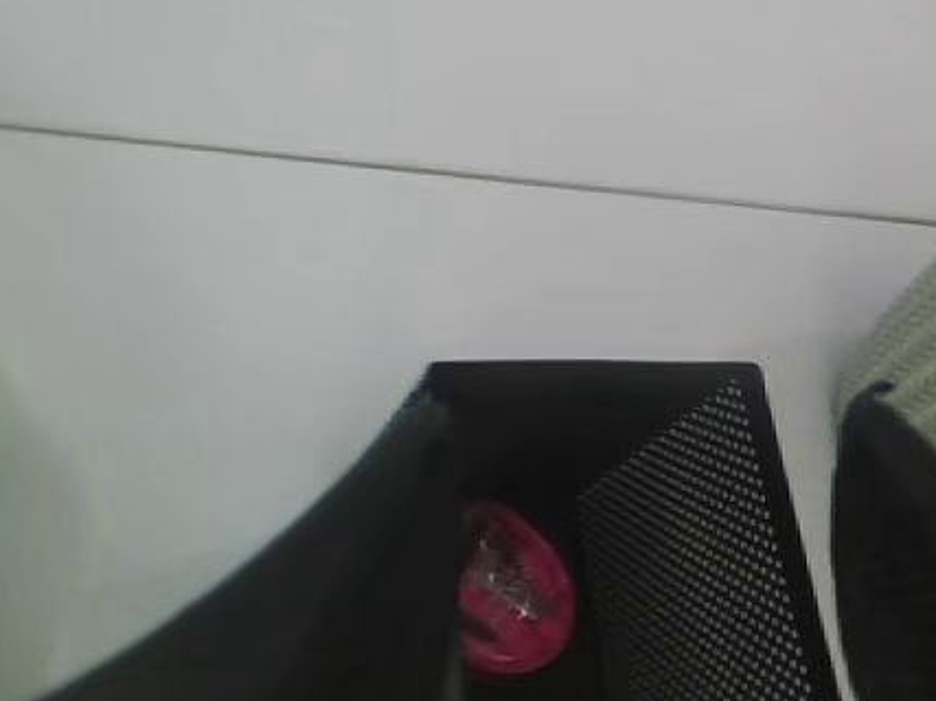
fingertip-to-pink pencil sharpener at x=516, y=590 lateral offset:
3.1cm left.
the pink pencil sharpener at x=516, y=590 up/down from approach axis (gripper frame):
11.4cm down.
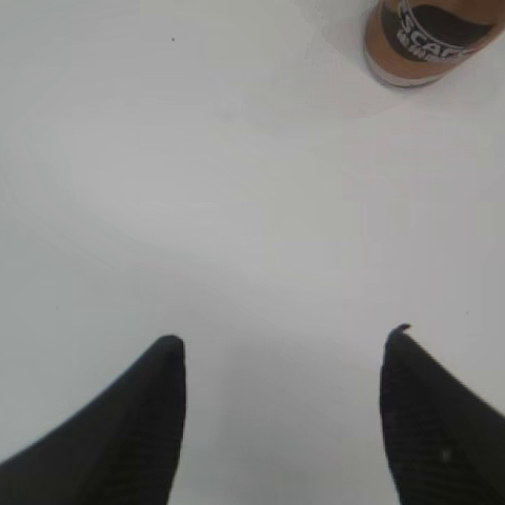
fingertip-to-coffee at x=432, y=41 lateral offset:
7.3cm right.
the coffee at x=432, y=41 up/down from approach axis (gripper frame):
7.0cm up.
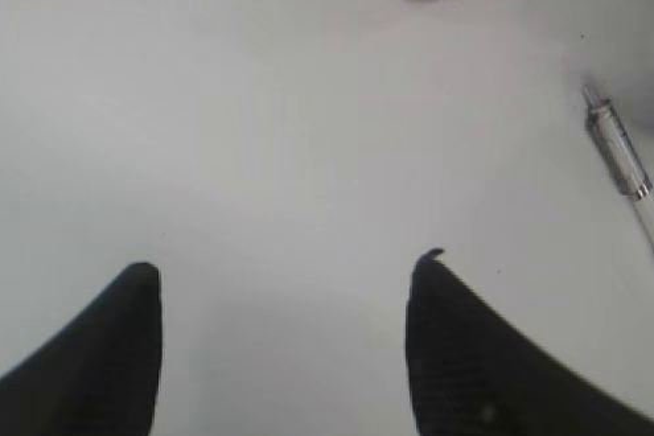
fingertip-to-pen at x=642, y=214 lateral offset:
18.6cm right.
